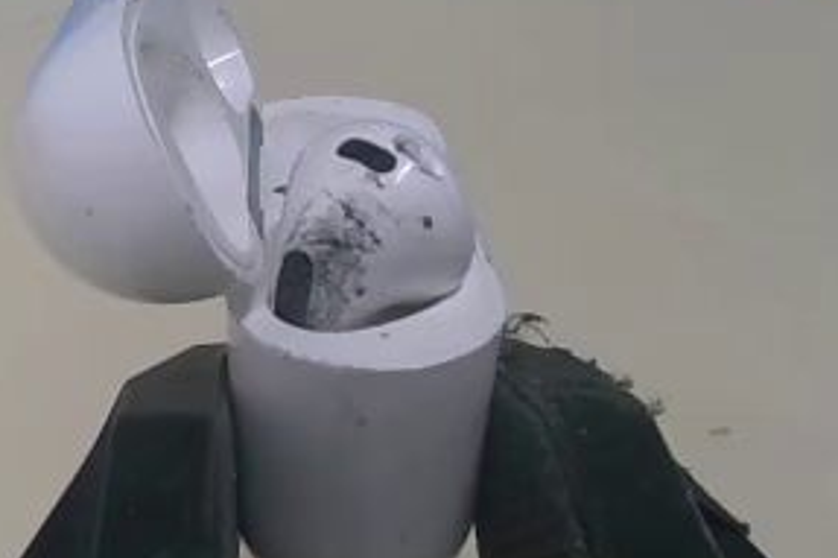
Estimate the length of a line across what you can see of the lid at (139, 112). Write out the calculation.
Real span ≈ 1.6 cm
Edge pixels: (24, 112), (252, 112)
Span in pixels = 252 - 24 = 228 px
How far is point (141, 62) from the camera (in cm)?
7.2
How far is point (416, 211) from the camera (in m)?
0.076
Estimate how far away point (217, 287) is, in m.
0.076
